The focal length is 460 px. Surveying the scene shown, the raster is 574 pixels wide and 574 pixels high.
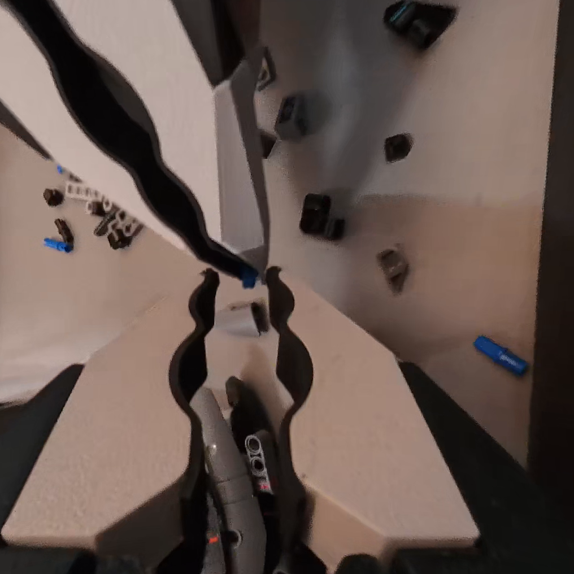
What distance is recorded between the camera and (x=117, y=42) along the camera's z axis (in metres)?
0.10

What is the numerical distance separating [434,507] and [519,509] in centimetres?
1.2

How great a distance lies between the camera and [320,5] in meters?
0.18

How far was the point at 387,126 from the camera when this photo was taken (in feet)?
0.56

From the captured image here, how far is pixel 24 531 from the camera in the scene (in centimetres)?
5.7

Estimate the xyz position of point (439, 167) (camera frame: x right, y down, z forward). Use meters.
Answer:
(0.049, -0.038, 0.161)

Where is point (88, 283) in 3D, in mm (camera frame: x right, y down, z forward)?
(-114, -1, 247)

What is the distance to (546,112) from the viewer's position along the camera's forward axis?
148mm

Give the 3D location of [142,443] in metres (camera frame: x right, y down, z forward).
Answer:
(-0.025, 0.027, 0.072)

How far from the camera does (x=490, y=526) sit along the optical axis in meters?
0.07

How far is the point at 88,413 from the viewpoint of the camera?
3.05 inches

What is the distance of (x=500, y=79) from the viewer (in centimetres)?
15.4

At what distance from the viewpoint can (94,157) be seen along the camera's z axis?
12.1cm
